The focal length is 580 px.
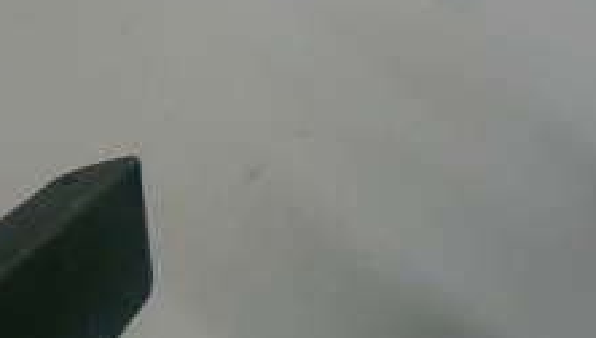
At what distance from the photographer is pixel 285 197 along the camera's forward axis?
17.1 cm

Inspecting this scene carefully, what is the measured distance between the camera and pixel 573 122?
6.34 inches

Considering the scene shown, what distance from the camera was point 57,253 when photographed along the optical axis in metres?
0.075

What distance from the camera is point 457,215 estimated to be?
0.158 metres

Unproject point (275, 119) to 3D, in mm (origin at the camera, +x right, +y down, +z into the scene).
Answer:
(-6, -16, 181)

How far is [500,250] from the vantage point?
0.498 ft

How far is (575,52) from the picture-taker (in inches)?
6.66

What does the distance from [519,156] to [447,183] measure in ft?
0.073

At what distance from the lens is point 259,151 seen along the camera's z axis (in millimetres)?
178

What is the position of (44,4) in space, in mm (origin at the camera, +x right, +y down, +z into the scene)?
(-91, -60, 220)

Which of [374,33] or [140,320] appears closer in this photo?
[140,320]

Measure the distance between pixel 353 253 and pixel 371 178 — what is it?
0.022 meters

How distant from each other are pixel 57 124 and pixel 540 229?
0.500 ft

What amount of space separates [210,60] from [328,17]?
0.041 meters

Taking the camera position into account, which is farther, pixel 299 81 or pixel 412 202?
pixel 299 81

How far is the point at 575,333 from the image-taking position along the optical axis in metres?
0.140

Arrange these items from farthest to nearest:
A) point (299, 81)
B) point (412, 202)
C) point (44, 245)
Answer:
point (299, 81) → point (412, 202) → point (44, 245)

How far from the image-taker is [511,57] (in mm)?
173

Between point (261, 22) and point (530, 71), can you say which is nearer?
point (530, 71)

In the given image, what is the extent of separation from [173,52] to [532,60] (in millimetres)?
117

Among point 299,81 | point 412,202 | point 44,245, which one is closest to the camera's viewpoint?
point 44,245

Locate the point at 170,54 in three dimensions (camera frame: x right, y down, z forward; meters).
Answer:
(-0.042, -0.038, 0.200)

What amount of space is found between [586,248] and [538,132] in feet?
0.116
